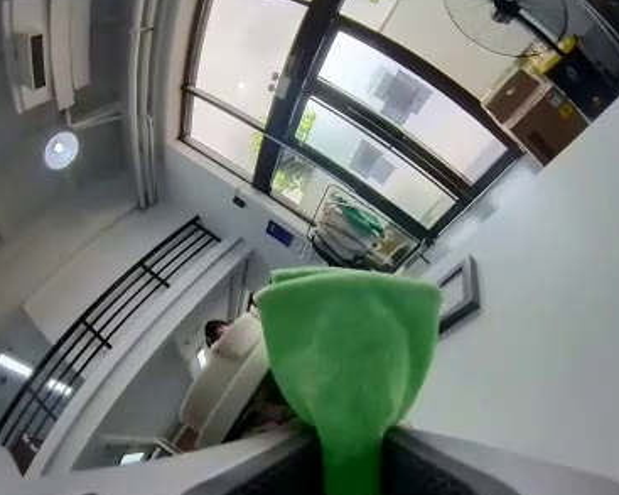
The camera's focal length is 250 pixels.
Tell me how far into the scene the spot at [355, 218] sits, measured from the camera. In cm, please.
306
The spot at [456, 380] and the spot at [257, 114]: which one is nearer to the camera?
spot at [456, 380]
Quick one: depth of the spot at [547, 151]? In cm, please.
138
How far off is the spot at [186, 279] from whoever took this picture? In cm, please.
380
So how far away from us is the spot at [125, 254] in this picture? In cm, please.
404
